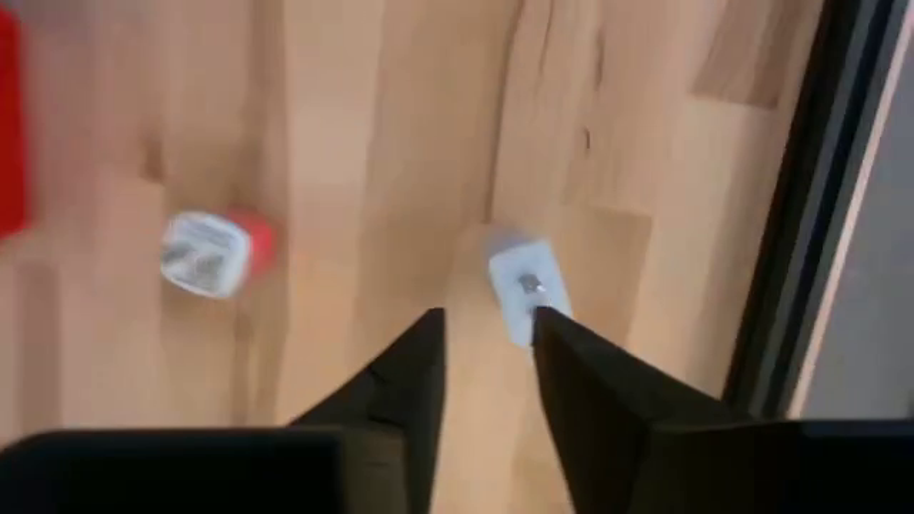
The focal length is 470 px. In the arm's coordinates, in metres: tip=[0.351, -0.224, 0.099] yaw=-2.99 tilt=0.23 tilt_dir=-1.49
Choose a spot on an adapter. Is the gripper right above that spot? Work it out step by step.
Adapter: pixel (520, 283)
Where the gripper would land: (474, 261)
Gap right in the picture ≈ 0.014 m
Gap up in the picture ≈ -0.001 m
Picture right, in the arm's axes = (cos(yaw), sin(yaw)) = (cos(-2.99), sin(-2.99)) = (-0.989, -0.151)
Picture up, in the arm's axes = (-sin(yaw), cos(yaw)) = (0.151, -0.989)
Move = gap right × picture right + gap up × picture up = 0.014 × (-0.989, -0.151) + (-0.001) × (0.151, -0.989) = (-0.014, -0.001) m
Goal = tip + move = (0.351, -0.224) + (-0.014, -0.001) = (0.337, -0.225) m
Length of the move = √((-0.014)² + (-0.001)²) = 0.014 m
Lined up (within 0.02 m)? 0.014 < 0.02, so yes
